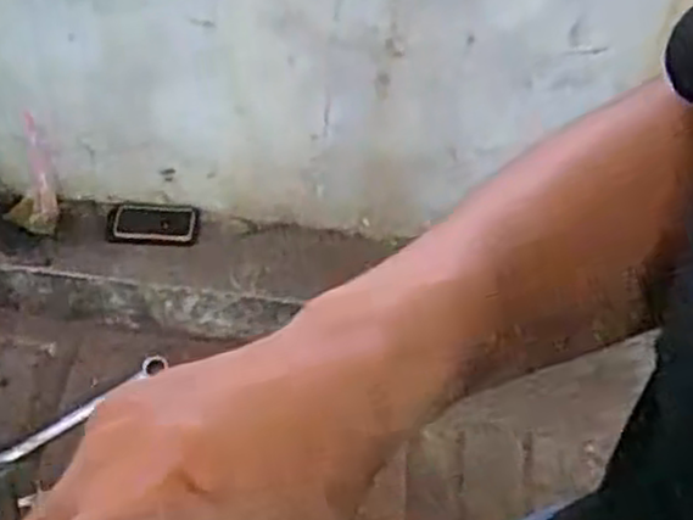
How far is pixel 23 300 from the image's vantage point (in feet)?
5.364

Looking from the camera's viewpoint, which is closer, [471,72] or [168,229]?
[471,72]

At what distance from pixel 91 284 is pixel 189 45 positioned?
48.0cm

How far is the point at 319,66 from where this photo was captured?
1.481 m

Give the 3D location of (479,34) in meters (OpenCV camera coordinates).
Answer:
(0.187, -0.331, 1.389)

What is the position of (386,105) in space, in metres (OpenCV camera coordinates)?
(0.058, -0.243, 1.460)

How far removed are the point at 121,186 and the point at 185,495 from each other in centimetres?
150.2

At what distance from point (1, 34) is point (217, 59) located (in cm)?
38.0

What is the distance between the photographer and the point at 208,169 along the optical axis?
5.418ft

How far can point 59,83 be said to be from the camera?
5.048 ft

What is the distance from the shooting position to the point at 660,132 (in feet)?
1.224

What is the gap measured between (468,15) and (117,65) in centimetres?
57.8

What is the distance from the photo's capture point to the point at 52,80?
5.037ft

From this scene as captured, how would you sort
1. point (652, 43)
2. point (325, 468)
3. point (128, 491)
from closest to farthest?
1. point (128, 491)
2. point (325, 468)
3. point (652, 43)

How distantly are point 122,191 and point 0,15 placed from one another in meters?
0.409

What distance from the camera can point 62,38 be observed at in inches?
58.45

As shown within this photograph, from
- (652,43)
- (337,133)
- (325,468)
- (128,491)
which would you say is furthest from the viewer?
(337,133)

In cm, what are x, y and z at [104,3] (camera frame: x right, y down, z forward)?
(-39.3, -42.2, 143.1)

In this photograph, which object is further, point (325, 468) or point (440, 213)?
point (440, 213)

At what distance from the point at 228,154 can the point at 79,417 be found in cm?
55.0

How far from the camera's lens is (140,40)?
1462mm

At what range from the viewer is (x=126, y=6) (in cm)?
141.7

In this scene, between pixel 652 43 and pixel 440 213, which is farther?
pixel 440 213
